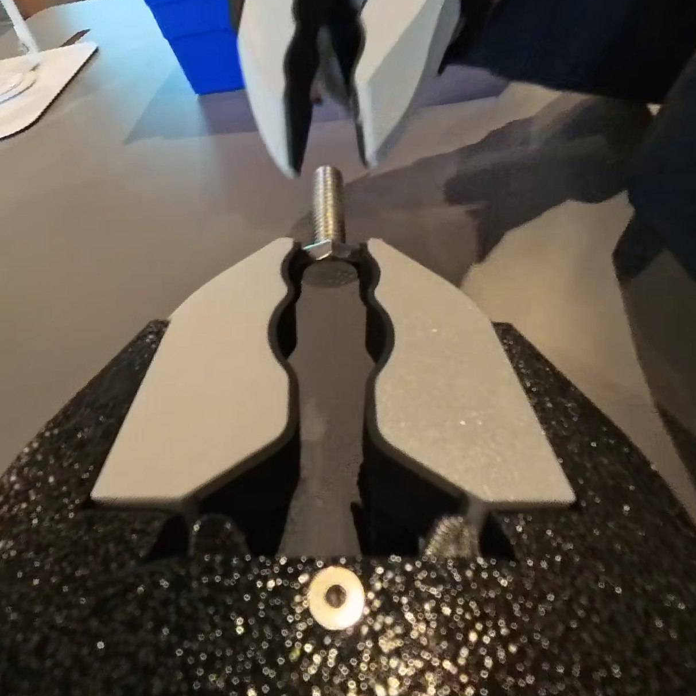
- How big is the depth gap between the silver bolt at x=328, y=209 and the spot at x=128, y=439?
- 5.7 centimeters.
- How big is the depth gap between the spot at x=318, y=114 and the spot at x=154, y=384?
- 24.7 centimeters.
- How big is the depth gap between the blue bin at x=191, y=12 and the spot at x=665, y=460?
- 14.6 centimeters.
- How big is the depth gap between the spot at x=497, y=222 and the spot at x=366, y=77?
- 11.7 centimeters.
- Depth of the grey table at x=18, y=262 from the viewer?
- 27.8 centimeters.
